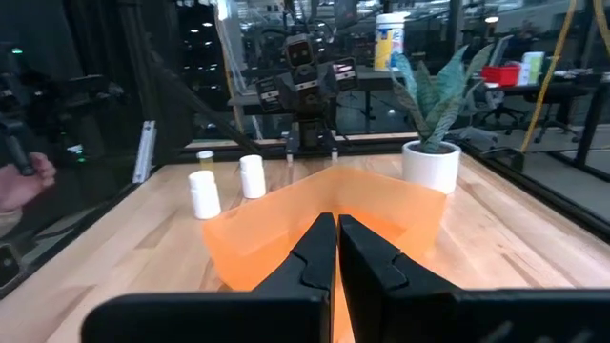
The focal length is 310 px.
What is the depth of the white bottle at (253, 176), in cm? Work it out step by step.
Actual span ≈ 4.1 cm
Opposite edges: (241, 178), (264, 175)
Span in the image = √((264 − 241)² + (178 − 175)²) = 23 px
Distance from the camera = focal length × actual span ÷ span in the image = 310 × 4.1 ÷ 23 = 55.3 cm
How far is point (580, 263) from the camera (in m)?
0.35
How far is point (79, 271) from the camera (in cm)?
37.7
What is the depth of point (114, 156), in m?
0.77
